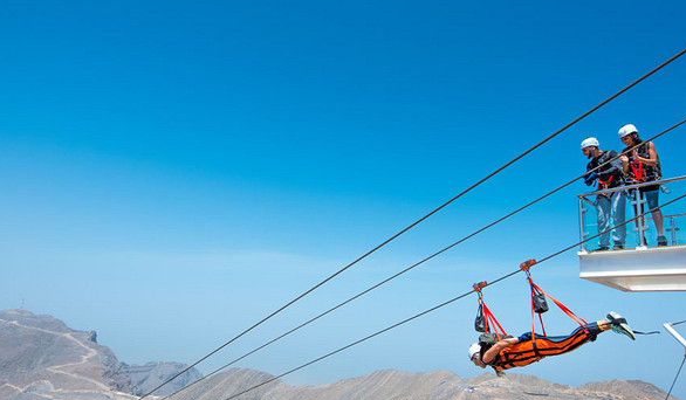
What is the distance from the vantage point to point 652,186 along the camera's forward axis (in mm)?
9540

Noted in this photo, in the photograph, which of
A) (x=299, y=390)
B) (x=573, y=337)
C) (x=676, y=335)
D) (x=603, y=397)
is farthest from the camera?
(x=299, y=390)

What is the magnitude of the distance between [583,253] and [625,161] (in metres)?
2.06

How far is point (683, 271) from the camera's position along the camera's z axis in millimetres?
9006

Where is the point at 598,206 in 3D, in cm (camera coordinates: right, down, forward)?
(544, 15, 1015)

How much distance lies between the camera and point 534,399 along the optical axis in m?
50.1

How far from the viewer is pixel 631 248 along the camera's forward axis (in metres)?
9.66

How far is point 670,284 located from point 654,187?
2022 mm

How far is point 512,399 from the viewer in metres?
48.5

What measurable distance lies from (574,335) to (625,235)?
3.13 meters

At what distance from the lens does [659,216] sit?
9386 millimetres

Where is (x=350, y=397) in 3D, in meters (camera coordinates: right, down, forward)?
(1.17, 28.22, 67.64)

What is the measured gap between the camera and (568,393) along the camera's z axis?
56.6m

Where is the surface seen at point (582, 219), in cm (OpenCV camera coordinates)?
(513, 43, 1022)

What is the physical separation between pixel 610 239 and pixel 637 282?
1.12 m

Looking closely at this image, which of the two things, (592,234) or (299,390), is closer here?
(592,234)

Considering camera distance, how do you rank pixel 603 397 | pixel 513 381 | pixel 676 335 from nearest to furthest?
pixel 676 335
pixel 603 397
pixel 513 381

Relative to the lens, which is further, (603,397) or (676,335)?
(603,397)

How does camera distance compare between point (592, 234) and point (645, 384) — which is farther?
point (645, 384)

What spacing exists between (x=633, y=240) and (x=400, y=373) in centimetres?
6561

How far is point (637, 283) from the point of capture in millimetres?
10045

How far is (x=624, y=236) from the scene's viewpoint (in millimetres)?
9812

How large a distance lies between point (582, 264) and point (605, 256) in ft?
1.69
